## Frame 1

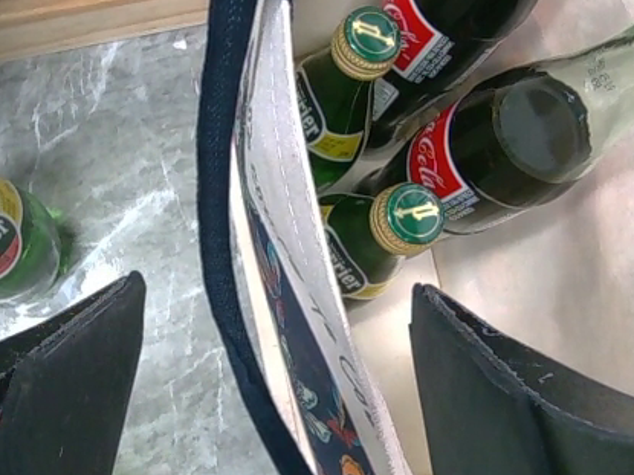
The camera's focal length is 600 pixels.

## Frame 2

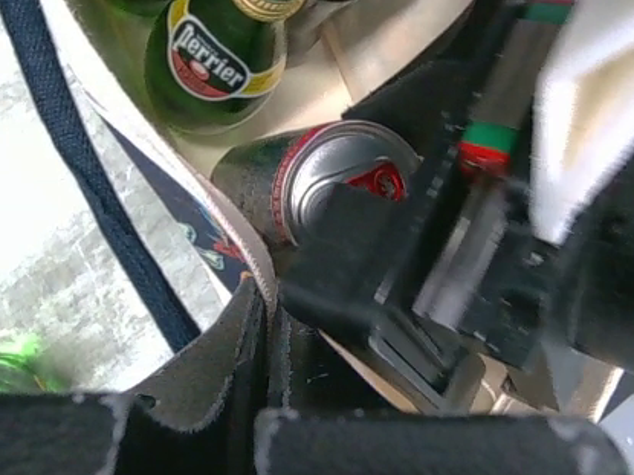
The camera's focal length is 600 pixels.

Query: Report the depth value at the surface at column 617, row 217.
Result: 9.8 centimetres
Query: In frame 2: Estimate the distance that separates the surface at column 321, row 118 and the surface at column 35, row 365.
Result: 22.9 centimetres
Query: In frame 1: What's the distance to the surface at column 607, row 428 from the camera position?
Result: 6.5 centimetres
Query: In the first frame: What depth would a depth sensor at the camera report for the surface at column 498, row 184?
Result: 24.9 centimetres
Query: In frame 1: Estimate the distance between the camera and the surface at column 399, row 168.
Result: 31.9 centimetres
